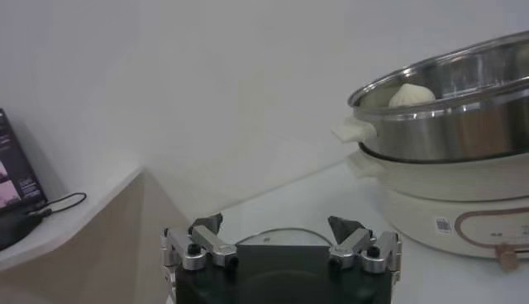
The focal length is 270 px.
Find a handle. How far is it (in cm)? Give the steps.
Location: (355, 130)
Edge pixels: (335, 135), (370, 123)
Size in the image = √((370 − 335)² + (135 − 123)²) = 37 px
Real size ≈ 5.0 cm
Distance = focal length × real size / size in the image = 270 × 5.0 / 37 = 36.5 cm
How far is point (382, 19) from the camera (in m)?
0.654
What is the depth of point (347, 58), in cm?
67.7
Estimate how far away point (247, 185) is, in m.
0.762
